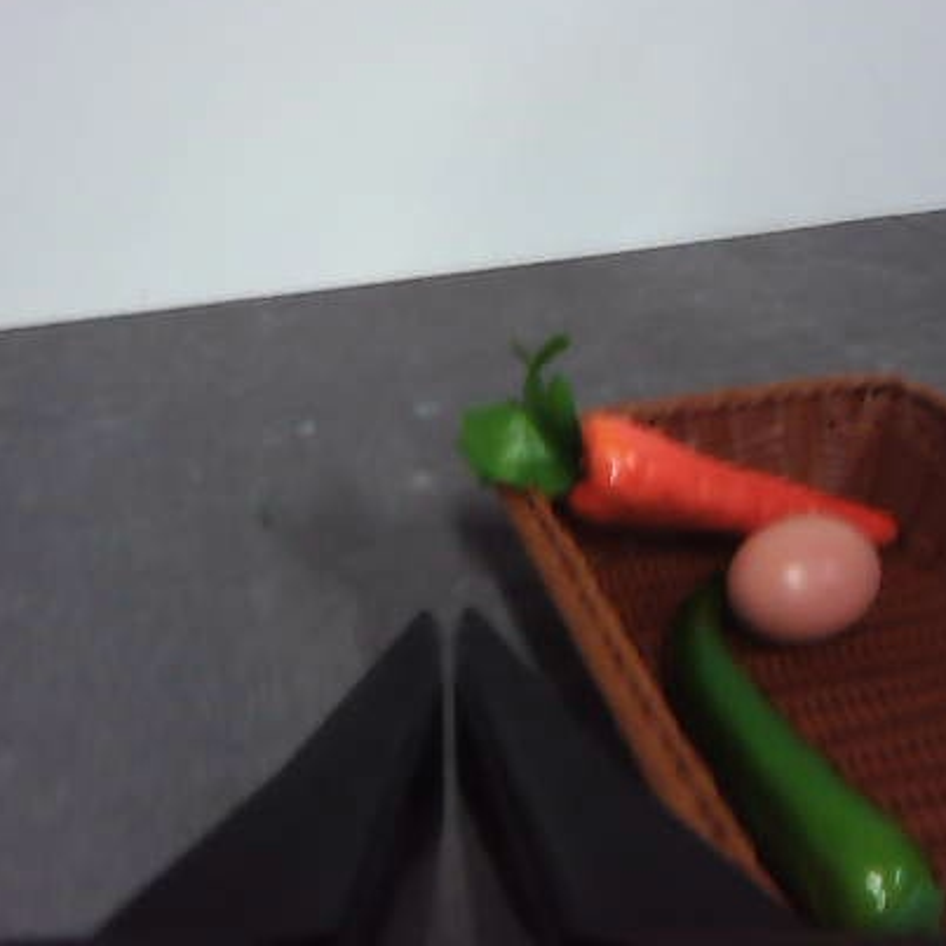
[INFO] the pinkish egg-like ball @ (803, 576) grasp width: 52 millimetres.
